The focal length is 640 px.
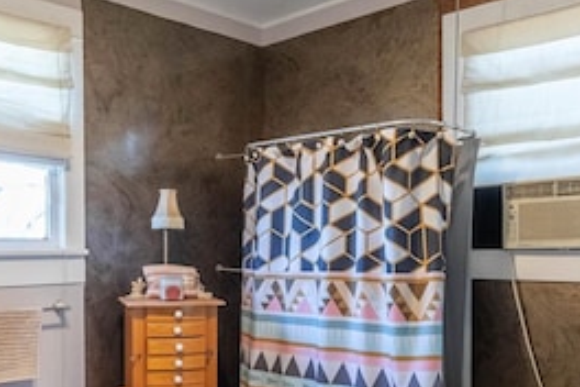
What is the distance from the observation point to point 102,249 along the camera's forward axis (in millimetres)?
3261

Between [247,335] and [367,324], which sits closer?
[367,324]

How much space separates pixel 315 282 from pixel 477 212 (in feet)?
2.94

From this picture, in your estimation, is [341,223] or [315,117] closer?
[341,223]

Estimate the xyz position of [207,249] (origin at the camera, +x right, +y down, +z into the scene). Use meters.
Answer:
(-0.51, 0.34, 3.81)

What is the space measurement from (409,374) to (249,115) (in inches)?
82.8

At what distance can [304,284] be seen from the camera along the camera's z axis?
3.06 metres

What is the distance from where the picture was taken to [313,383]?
9.73 ft

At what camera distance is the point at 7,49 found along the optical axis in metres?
2.93

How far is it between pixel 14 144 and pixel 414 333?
1971 mm

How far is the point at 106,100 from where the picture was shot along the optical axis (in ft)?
10.9

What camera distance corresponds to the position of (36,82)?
3015mm

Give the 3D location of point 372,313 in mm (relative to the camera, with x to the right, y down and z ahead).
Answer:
(340, 519, 2780)

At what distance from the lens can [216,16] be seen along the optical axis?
399cm

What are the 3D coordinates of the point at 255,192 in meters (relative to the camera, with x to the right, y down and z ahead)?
(-0.19, 0.00, 3.36)

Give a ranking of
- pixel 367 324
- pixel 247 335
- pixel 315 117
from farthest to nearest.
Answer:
pixel 315 117 → pixel 247 335 → pixel 367 324

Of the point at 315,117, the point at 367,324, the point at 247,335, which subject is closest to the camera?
the point at 367,324

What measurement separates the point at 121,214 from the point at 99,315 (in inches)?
21.7

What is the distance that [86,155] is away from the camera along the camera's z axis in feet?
10.6

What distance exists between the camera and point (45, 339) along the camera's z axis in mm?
2977

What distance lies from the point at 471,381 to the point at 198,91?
2180mm

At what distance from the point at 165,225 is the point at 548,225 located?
70.3 inches
